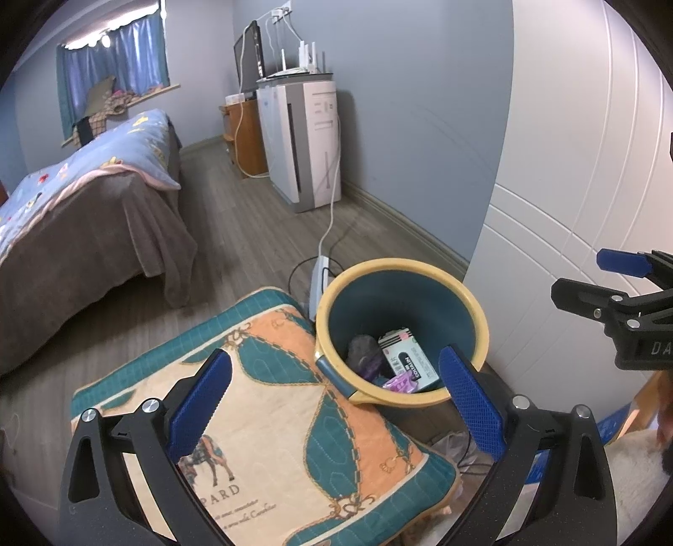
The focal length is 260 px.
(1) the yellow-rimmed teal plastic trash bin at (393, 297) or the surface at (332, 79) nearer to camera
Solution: yellow-rimmed teal plastic trash bin at (393, 297)
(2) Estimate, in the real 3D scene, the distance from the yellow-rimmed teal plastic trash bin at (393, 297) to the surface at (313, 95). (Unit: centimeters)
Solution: 82.2
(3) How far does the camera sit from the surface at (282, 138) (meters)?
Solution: 0.883
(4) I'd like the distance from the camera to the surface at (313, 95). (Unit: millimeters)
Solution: 805
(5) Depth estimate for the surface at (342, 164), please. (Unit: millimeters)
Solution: 1149
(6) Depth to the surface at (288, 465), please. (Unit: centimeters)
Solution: 24.6
